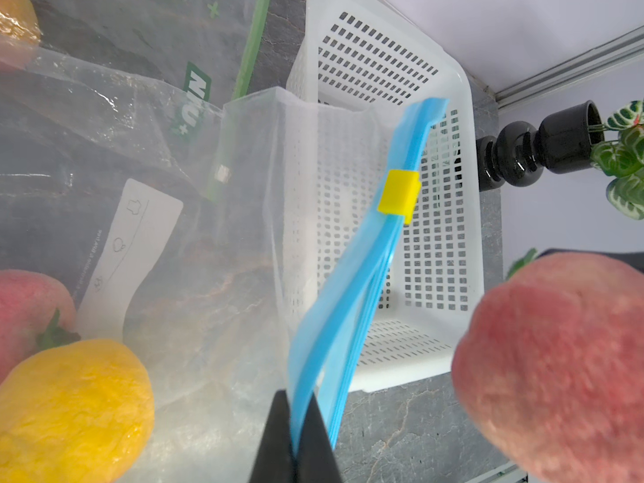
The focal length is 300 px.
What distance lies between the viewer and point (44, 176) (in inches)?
8.21

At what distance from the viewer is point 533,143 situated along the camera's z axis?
20.19 inches

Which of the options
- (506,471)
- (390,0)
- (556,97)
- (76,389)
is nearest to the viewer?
(76,389)

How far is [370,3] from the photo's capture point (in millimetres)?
304

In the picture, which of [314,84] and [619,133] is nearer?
[314,84]

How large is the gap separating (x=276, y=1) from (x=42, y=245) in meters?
0.361

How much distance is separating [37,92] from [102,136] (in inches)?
2.04

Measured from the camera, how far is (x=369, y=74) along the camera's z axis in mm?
379

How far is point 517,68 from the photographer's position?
26.63 inches

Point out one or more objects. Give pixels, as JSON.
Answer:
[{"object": "yellow slider", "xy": [399, 195]}, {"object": "zip-top bag", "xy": [215, 260]}]

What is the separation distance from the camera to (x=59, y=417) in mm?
119

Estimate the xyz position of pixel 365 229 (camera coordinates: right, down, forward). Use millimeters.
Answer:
(14, -4, 103)

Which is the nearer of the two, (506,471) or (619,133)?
(619,133)

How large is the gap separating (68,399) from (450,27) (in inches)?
28.19

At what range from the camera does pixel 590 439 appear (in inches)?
3.75

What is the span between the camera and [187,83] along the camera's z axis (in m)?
0.283

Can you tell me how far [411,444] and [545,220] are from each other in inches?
18.92

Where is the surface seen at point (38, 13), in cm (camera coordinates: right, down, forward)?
(-22.9, -17.2, 21.1)
